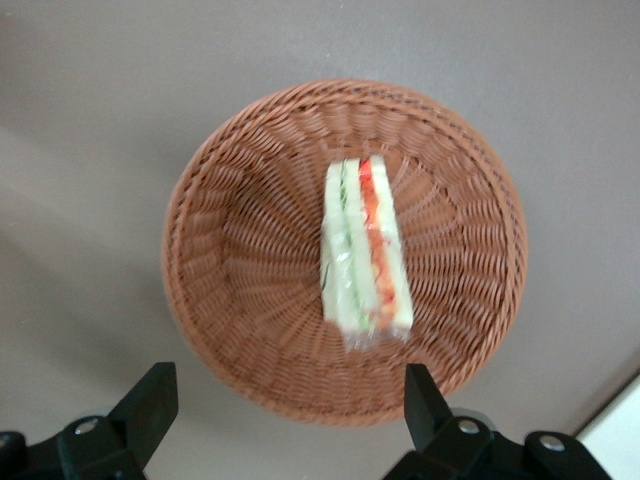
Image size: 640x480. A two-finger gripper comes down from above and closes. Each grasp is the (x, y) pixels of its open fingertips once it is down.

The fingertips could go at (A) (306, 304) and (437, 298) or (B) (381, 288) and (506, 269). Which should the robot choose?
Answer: A

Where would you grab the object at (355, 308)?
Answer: [[313, 312], [434, 287]]

